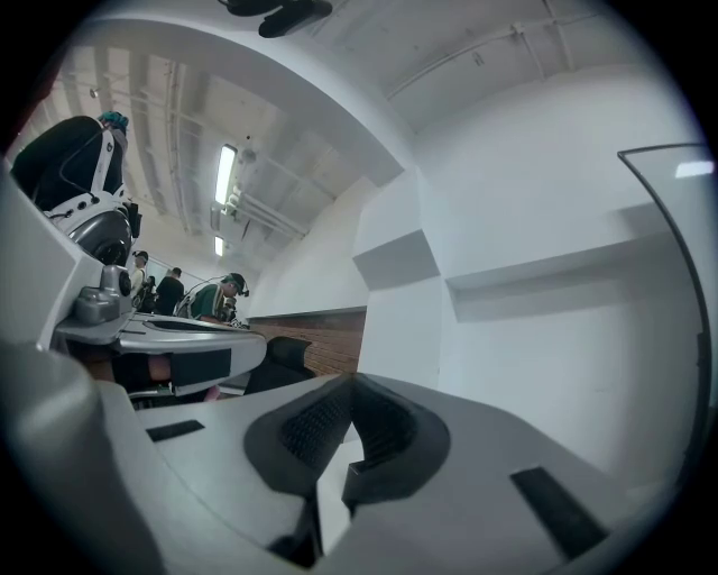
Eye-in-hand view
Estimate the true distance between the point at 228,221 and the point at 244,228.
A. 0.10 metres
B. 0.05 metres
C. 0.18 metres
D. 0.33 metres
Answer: D.
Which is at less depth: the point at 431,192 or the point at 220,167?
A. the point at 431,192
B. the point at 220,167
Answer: A.
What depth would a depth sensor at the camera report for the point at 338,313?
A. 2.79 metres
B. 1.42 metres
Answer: B.
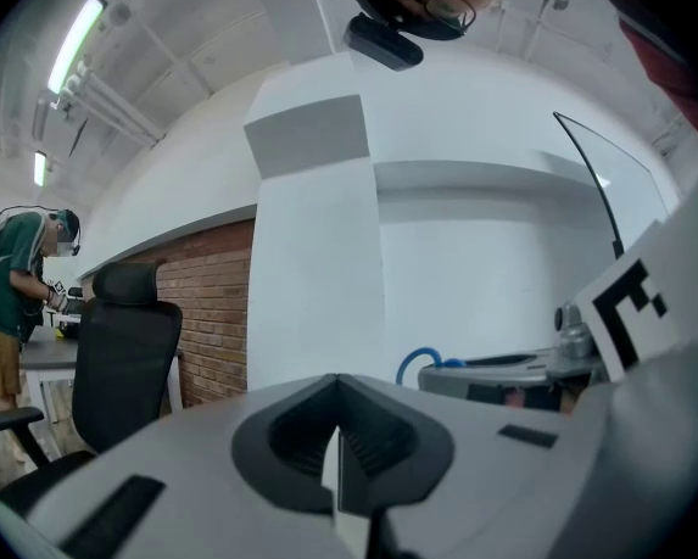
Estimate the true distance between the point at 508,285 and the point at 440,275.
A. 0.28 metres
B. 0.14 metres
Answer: A.
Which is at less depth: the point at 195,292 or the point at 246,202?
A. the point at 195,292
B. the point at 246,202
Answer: B.
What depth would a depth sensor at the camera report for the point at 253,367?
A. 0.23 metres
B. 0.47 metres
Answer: B.
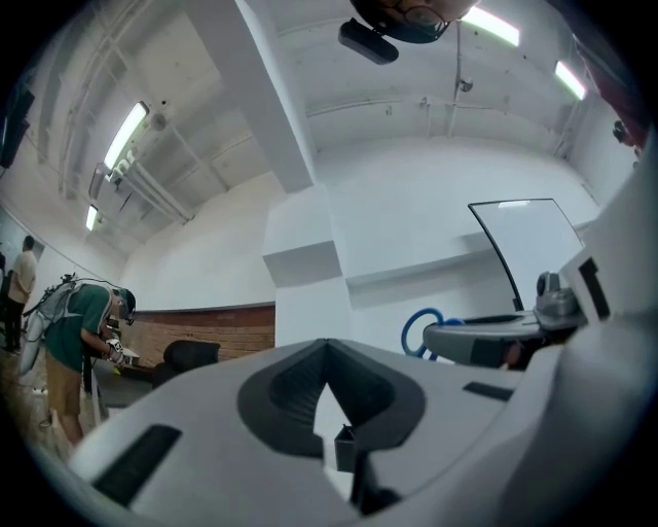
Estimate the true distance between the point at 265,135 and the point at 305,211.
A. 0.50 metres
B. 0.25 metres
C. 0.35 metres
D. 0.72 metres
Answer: A.
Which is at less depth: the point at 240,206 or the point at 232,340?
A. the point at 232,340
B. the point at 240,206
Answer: A.
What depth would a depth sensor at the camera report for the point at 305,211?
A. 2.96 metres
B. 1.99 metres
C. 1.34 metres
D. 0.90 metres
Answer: D.
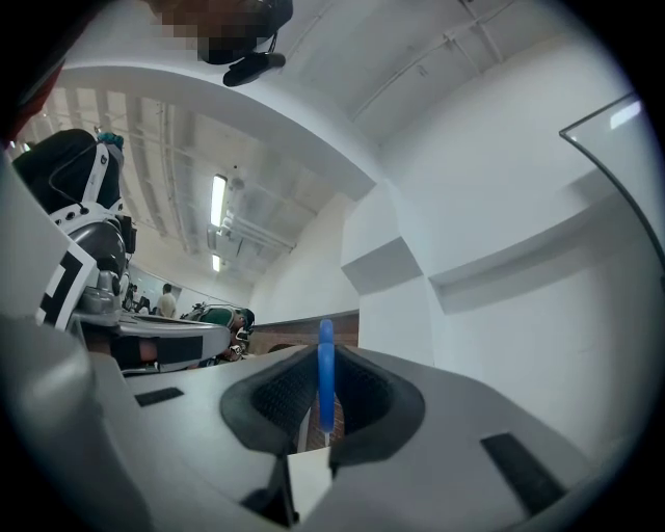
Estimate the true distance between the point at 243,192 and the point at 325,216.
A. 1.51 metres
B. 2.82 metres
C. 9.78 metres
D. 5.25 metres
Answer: A.
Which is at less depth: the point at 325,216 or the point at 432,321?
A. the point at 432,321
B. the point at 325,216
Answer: A.
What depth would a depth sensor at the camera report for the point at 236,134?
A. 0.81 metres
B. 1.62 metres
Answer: B.
